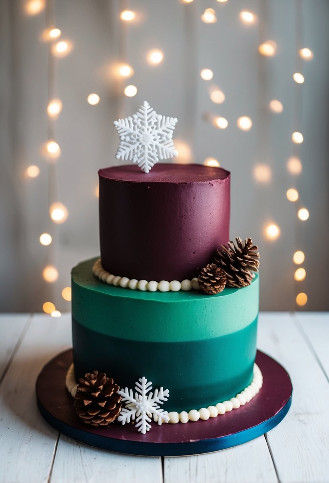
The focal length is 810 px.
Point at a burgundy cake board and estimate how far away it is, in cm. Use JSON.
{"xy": [169, 432], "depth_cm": 85.1}
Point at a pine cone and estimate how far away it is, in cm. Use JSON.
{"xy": [97, 399], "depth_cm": 85.5}
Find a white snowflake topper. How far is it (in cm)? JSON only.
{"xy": [146, 137], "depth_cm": 89.5}
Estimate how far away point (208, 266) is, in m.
0.871
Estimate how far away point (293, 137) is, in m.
1.179
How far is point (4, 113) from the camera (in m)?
1.154
